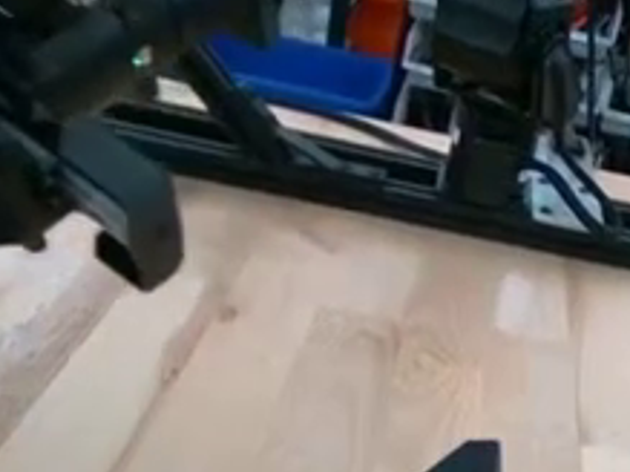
- From this vantage point, how far off is pixel column 1, row 70? Round it. Write numbers in words.
- Thirty-one centimetres
- What distance is pixel column 113, row 389 from the camera at? Round it. Write numbers in words.
- Forty-two centimetres
- Which of the two, pixel column 435, row 223 or pixel column 128, row 438, is further from the camera?
- Pixel column 435, row 223
- Figure out the depth difference between pixel column 418, row 174 and the closer pixel column 525, row 401
Round it. Write numbers in words.
- Twenty-one centimetres
- At what distance from the camera does pixel column 611, row 84 appear? Round it. Write numbers in words.
- Two hundred fourteen centimetres
- Can you estimate how far pixel column 611, row 84 is from pixel column 525, row 401? Round it. Write numbers in words.
- One hundred eighty-five centimetres
- Give me the direct distance from pixel column 113, row 389 to pixel column 435, row 223. Round it. Write numbers in words.
- Twenty-six centimetres
